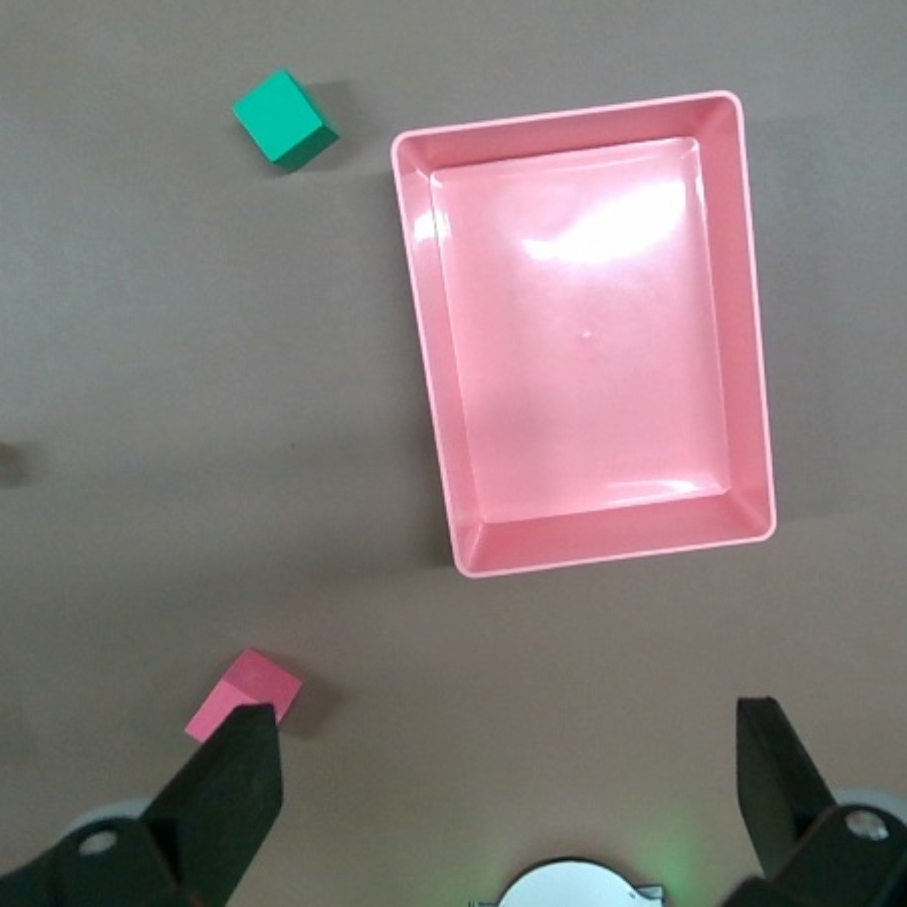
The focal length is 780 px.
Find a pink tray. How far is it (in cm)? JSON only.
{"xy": [584, 262], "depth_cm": 63.7}
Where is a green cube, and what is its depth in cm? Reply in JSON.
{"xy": [284, 121], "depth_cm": 56.9}
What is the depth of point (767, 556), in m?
0.687
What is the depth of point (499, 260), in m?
0.636
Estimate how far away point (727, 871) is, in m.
0.747
